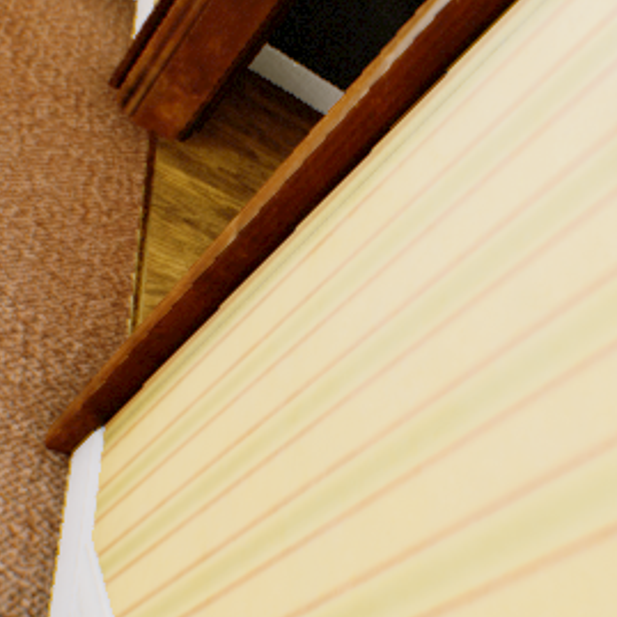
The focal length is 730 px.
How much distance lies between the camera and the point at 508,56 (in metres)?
1.02

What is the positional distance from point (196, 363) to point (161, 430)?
16cm

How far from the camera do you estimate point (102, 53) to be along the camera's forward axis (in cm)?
298

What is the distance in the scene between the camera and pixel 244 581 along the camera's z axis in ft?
3.60

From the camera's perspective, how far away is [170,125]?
2876 millimetres

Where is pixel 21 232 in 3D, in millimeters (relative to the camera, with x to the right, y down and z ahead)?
(-850, -228, 2203)

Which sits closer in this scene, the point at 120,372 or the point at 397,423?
the point at 397,423

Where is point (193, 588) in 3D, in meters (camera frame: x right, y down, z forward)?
(-0.18, 0.45, 1.21)

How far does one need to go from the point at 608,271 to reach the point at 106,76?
258cm

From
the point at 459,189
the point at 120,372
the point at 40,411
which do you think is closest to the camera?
the point at 459,189

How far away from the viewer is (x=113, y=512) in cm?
158

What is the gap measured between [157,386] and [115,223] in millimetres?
1008

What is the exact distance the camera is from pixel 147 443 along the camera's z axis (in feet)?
5.13

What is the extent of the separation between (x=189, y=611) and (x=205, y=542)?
106mm

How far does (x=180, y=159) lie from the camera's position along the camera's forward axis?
9.53ft

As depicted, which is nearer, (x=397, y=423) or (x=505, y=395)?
(x=505, y=395)

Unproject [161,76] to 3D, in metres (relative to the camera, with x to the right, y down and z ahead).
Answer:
(-0.54, -0.86, 2.72)

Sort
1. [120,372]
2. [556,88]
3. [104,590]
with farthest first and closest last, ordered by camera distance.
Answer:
[120,372]
[104,590]
[556,88]

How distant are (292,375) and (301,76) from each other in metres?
2.89

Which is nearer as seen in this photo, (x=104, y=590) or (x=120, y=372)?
(x=104, y=590)

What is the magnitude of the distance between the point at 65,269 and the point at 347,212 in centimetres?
128

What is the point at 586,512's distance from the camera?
68 cm

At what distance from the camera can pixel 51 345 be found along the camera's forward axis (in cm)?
204
